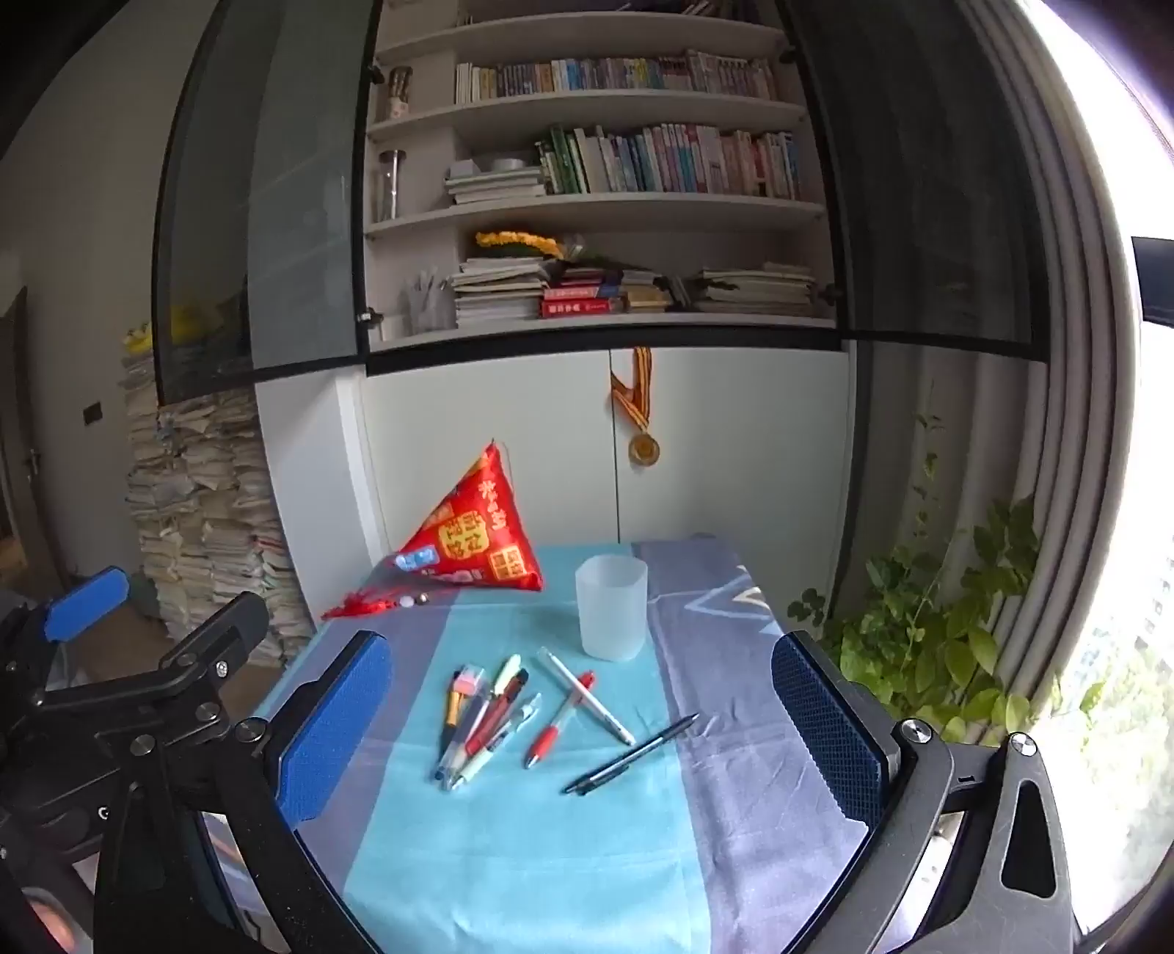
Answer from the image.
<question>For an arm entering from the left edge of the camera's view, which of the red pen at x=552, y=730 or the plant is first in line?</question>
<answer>the red pen</answer>
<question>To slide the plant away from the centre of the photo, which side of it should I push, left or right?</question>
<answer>left</answer>
